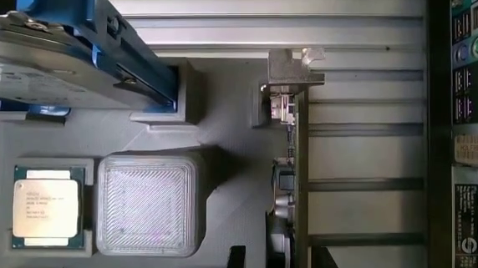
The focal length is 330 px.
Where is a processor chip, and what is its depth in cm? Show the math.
Pixel: (45, 203)
Endpoints: (13, 208), (78, 208)
Size in the image = 78 - 13 = 65 px
Real size ~ 4.2 cm
Distance from the camera = focal length * real size / size in the image = 330 * 4.2 / 65 = 21.3 cm
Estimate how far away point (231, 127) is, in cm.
23.2
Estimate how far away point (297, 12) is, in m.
0.241
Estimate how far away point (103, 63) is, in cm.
10.5
